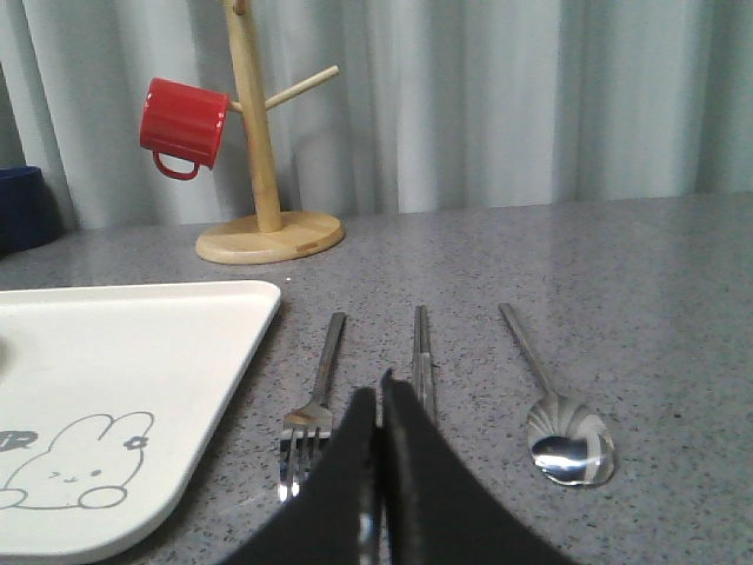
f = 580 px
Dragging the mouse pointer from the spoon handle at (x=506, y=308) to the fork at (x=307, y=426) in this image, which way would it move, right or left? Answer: left
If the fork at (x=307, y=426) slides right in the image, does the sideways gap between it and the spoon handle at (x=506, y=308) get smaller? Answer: yes
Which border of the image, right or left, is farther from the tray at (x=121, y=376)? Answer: right
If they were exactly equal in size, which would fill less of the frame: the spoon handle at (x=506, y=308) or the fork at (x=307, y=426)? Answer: the spoon handle
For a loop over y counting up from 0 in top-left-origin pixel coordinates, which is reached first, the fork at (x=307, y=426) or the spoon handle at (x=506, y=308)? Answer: the spoon handle
